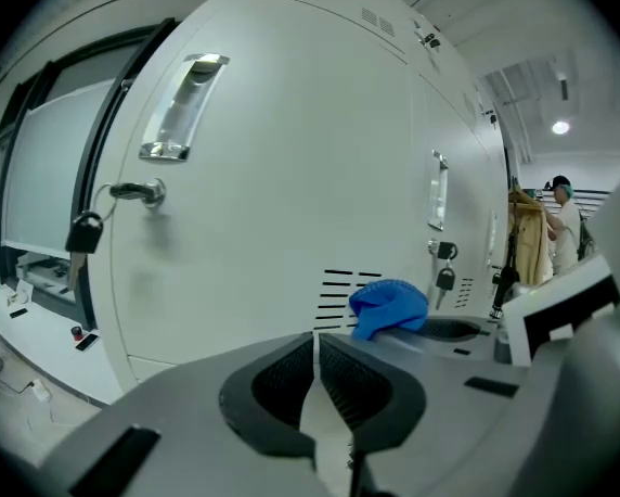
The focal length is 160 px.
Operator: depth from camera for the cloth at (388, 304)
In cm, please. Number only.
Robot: 11.9
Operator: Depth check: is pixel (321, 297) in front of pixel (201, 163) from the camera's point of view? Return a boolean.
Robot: false
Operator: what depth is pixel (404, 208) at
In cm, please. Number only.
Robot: 16.0
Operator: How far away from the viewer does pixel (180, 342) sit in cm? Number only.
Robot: 10.3
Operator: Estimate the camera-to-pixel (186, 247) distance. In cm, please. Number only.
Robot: 10.0
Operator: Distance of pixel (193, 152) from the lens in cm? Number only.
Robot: 9.2
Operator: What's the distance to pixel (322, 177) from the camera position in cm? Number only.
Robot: 12.6
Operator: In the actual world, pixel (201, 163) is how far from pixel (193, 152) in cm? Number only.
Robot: 1.1
